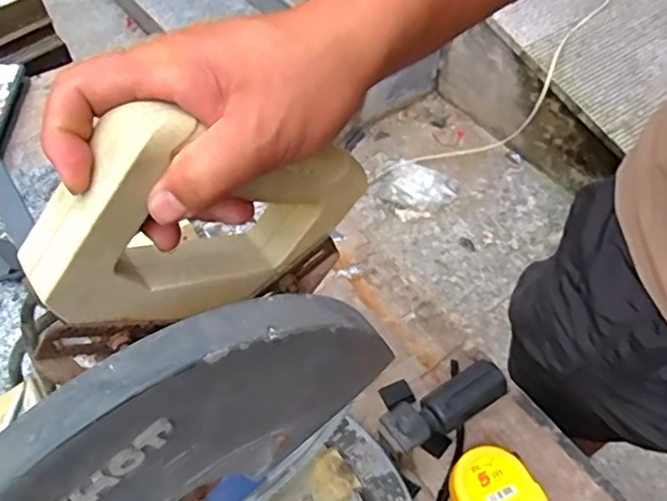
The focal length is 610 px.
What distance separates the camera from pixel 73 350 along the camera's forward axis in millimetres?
313

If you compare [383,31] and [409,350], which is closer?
[383,31]

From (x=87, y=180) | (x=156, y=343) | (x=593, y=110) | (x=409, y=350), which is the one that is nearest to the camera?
(x=156, y=343)

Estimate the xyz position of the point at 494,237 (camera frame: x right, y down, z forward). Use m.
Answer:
(0.411, -0.031, 1.616)

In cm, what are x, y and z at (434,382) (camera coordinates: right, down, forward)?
(10.1, 13.3, 62.6)

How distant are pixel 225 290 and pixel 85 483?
0.494ft

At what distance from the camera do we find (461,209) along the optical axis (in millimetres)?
1684

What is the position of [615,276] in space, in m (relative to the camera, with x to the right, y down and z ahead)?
(0.263, 0.025, 0.596)

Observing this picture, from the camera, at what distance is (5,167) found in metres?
0.828

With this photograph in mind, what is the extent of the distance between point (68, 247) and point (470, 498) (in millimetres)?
411

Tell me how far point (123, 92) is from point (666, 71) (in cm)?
167.3

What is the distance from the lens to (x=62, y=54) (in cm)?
103.5

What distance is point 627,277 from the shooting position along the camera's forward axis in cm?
59.0

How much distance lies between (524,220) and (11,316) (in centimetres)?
130.7

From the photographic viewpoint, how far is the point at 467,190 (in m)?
1.731

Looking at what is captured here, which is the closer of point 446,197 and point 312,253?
point 312,253

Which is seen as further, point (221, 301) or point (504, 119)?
point (504, 119)

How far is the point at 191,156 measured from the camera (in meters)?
0.265

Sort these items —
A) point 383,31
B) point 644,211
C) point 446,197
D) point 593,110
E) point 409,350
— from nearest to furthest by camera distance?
point 383,31
point 644,211
point 409,350
point 593,110
point 446,197

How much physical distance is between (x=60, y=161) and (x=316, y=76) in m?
0.119

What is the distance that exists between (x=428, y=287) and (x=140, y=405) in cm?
133.8

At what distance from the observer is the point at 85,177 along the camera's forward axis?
10.46 inches

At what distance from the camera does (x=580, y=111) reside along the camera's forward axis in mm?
1551
